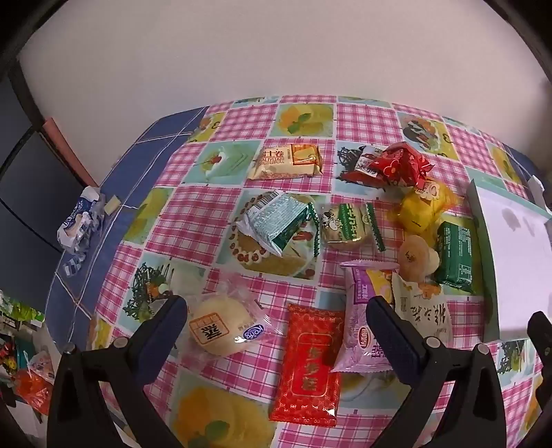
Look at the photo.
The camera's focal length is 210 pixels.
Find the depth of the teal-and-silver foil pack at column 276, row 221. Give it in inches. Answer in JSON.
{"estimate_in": 8.8}

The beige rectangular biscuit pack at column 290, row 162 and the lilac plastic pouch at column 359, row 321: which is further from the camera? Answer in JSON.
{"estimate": "beige rectangular biscuit pack"}

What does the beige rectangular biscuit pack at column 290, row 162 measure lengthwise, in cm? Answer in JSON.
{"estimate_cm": 8.9}

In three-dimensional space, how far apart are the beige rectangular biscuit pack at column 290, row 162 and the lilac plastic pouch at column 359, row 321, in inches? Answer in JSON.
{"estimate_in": 7.9}

